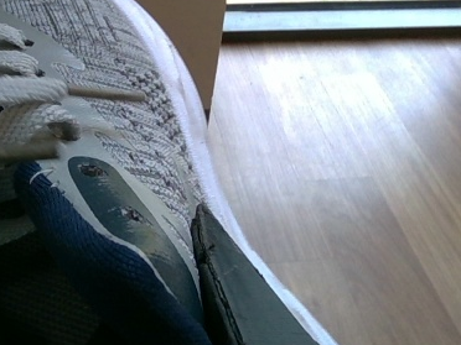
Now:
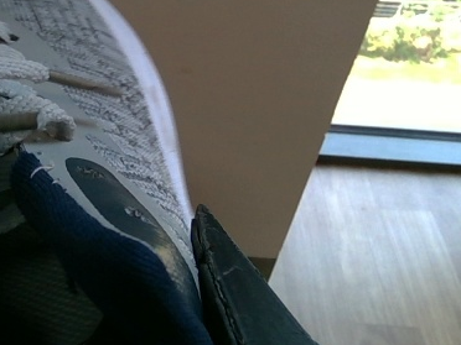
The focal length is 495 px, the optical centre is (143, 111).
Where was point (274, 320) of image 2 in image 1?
on the gripper
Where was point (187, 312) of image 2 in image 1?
on the gripper
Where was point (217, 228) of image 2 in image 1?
on the gripper
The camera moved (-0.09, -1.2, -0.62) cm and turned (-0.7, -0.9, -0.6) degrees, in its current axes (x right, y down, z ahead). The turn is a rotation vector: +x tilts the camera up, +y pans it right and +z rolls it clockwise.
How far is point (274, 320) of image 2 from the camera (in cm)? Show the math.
Same point in image 1: it moves with the camera, so can't triangulate
Estimated depth ~ 6.6 cm
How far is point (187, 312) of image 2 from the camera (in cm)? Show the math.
Same point in image 1: it moves with the camera, so can't triangulate
Estimated depth ~ 6.4 cm
